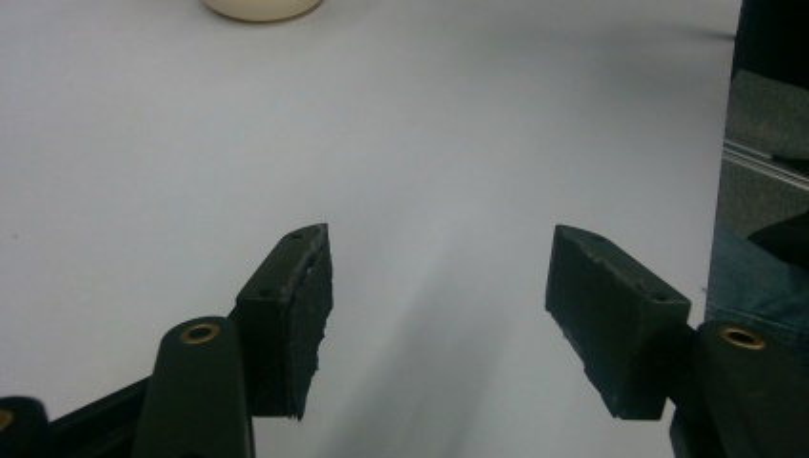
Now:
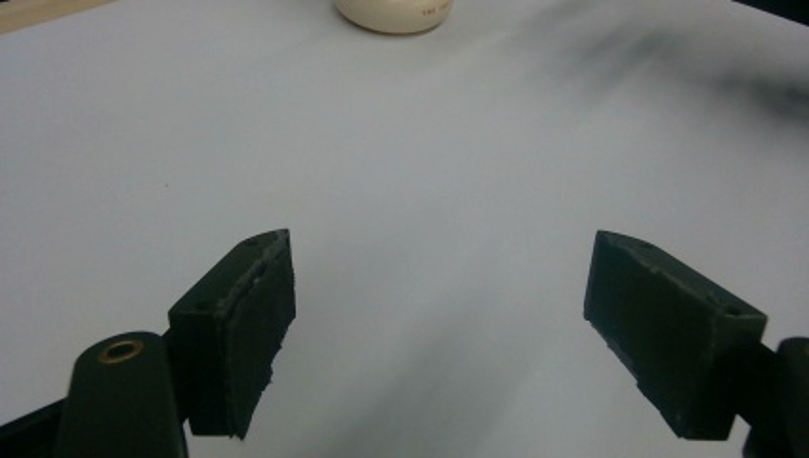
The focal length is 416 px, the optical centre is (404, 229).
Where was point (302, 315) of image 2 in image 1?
hidden
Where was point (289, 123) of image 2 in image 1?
[158, 140]
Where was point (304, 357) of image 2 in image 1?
hidden
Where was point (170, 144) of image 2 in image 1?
[18, 187]
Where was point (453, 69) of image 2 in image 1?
[338, 51]
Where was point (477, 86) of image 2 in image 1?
[366, 66]
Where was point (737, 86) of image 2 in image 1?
[631, 25]
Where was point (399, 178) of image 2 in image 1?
[287, 181]
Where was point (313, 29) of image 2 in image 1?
[180, 29]
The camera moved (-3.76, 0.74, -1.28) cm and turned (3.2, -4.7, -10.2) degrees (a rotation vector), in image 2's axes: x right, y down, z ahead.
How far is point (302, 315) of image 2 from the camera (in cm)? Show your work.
Same point in image 1: hidden, so can't triangulate
Depth by eye ≈ 18.7 cm
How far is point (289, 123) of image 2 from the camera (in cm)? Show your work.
Same point in image 1: (158, 140)
Lens distortion: small
With the camera's turn undone = (158, 140) rotated by (-3.2, 4.7, 10.2) degrees = (221, 130)
Parallax in x = 221 - 289 = -68 px
Pixels from centre = 221 - 404 = -183 px
Depth = (focal length · move right - pixels from centre · move ahead) / parallax = (416 · (-3.76) - (-183) · (-1.28)) / (-68) = (-1564.16 - 234.24) / (-68) = -1798.4 / (-68) = 26.4 cm
